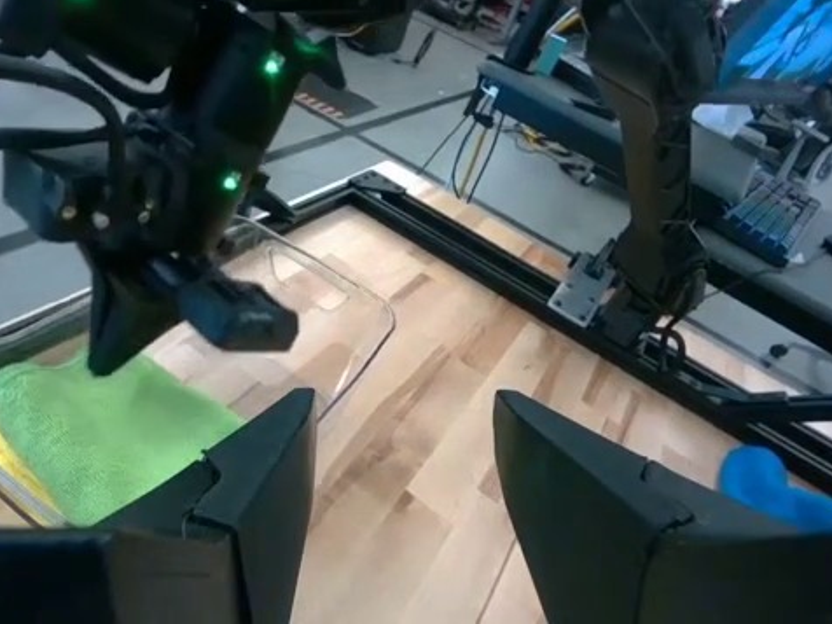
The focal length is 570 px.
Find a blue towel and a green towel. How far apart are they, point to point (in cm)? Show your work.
Blue towel: at (752, 474), depth: about 51.4 cm
Green towel: at (102, 432), depth: about 34.1 cm
Difference across the image: about 52.3 cm
Depth difference = 51.4 - 34.1 = 17.3 cm
Total distance = sqrt(difference across the image^2 + depth difference^2) = sqrt(52.3^2 + 17.3^2) = 55.1 cm
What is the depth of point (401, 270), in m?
0.651
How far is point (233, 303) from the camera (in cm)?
25.1
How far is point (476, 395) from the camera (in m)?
0.528
